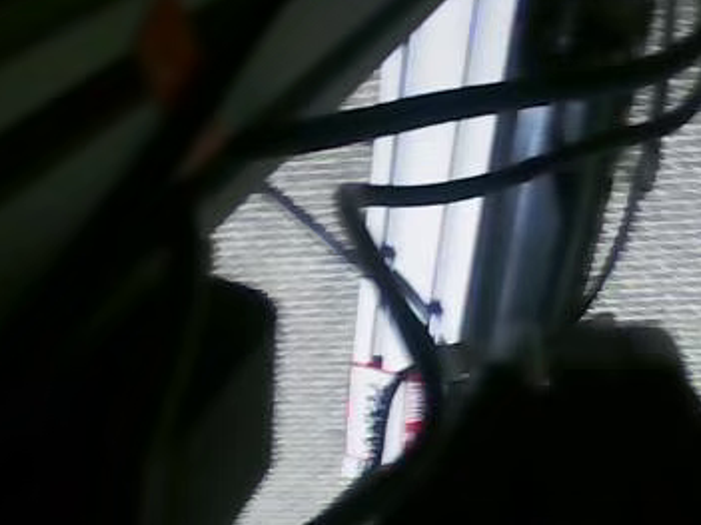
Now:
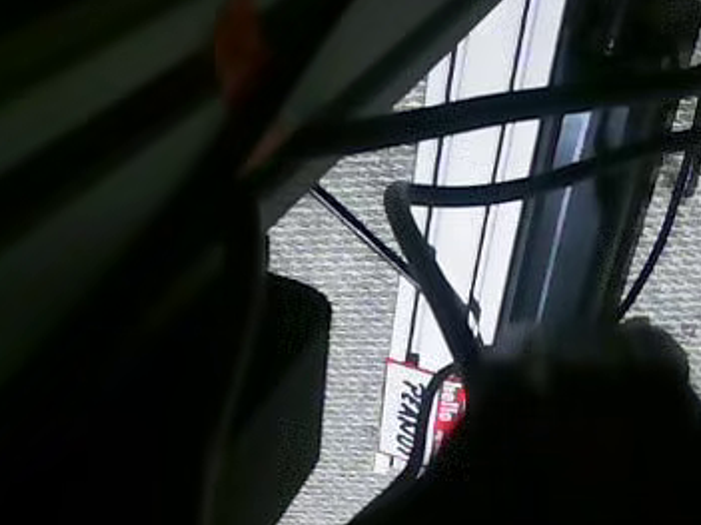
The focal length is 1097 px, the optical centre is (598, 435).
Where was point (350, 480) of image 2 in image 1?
[319, 484]
